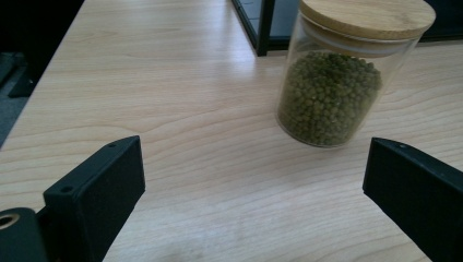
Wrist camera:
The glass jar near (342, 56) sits 11.9 cm from the camera.
